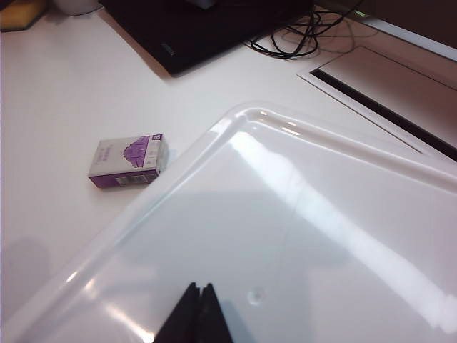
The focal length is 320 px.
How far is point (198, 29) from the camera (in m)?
0.52
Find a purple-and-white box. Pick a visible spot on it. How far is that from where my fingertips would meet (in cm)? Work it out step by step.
Where the fingertips would meet: pixel (202, 297), depth ≈ 9.6 cm
Purple-and-white box: pixel (133, 160), depth ≈ 34.4 cm
Ahead = object depth - fingertip depth = 34.4 - 9.6 = 24.8 cm
Right of the fingertips ≈ -9.5 cm
Down from the fingertips ≈ -4.8 cm
Distance = sqrt(ahead^2 + right^2 + down^2) = sqrt(24.8^2 + (-9.5)^2 + (-4.8)^2) = 27.0 cm
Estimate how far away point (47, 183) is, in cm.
38.1
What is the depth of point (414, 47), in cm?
44.7
